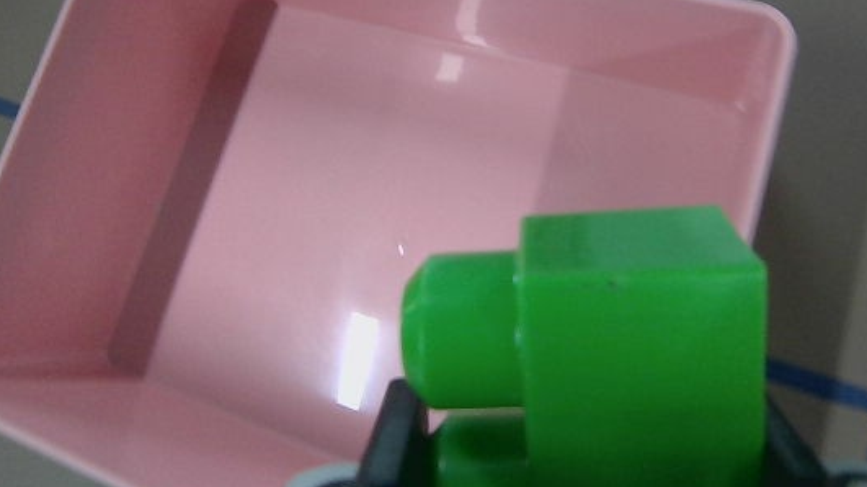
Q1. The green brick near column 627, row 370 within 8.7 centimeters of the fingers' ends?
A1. Yep.

